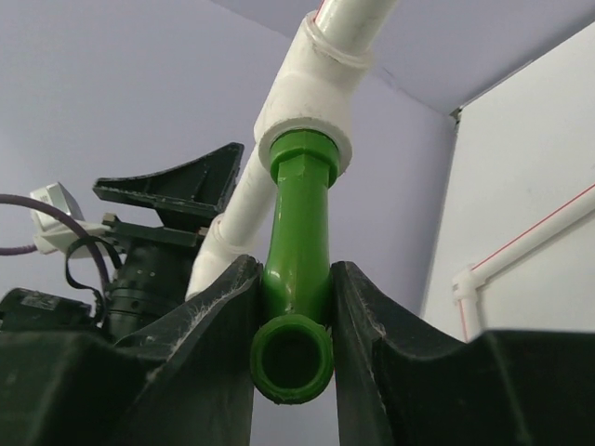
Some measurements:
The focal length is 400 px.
Between the surface at (530, 144) and the green faucet seen at (299, 209), the distance is 0.57 m.
Measured in 3D, the distance from the surface at (537, 39) to the surface at (400, 190) is 0.33 m.
distance from the surface at (281, 233) to the surface at (541, 22) is roughly 0.66 m
Weighing the green faucet seen at (299, 209) against the surface at (530, 144) for camera distance, the nearer is the green faucet seen at (299, 209).
From the surface at (576, 140) to the surface at (247, 69) it is 0.53 m.
In camera coordinates, the surface at (281, 233) has a depth of 0.13 m.
